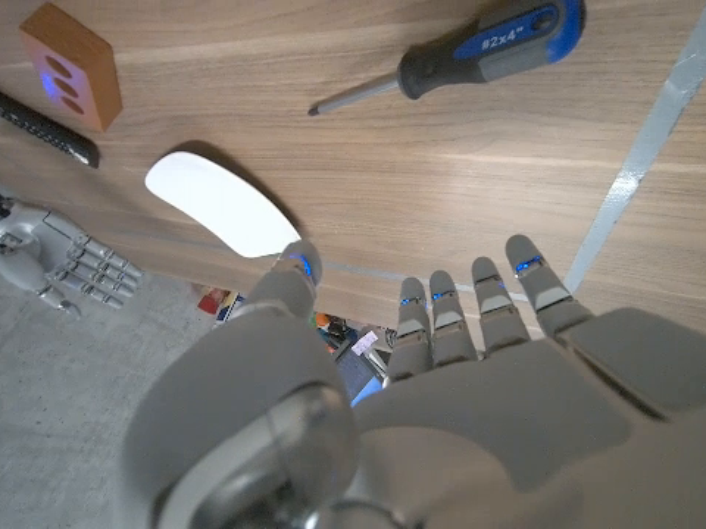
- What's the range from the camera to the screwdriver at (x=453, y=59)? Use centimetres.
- around 20.8 centimetres
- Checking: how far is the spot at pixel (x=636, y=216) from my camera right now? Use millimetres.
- around 282 millimetres
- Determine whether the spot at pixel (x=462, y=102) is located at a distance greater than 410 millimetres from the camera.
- nope
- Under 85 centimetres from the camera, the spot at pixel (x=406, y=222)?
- yep
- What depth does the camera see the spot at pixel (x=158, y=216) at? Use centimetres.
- around 69.1 centimetres
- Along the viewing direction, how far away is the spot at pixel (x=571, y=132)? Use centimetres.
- around 24.4 centimetres
